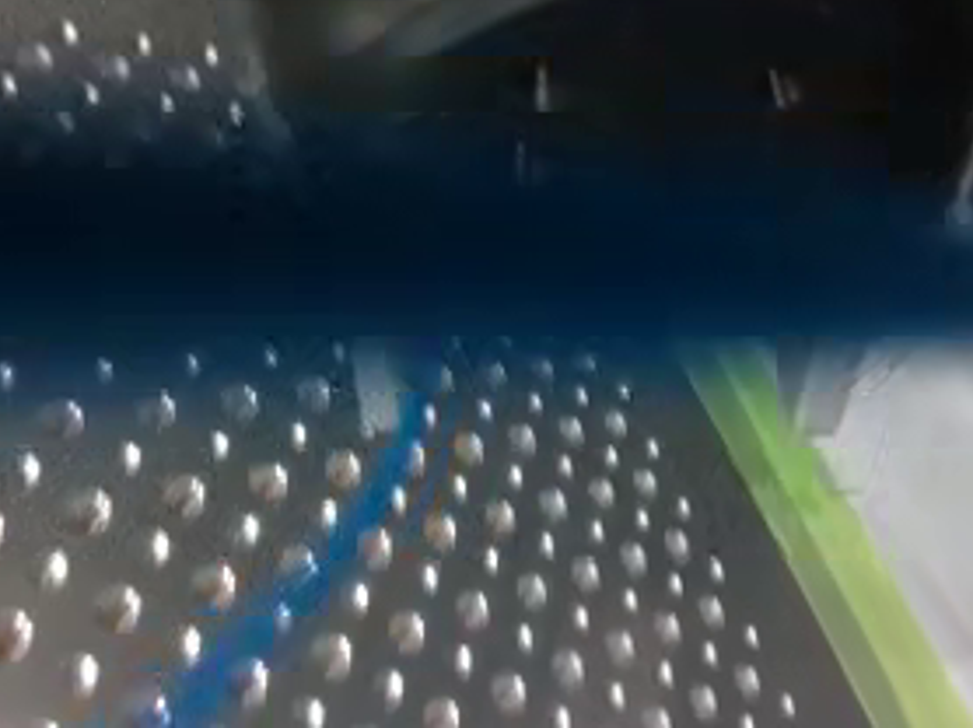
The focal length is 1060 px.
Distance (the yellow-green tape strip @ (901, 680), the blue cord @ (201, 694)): 0.233 metres
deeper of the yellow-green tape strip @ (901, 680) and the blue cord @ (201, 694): the yellow-green tape strip
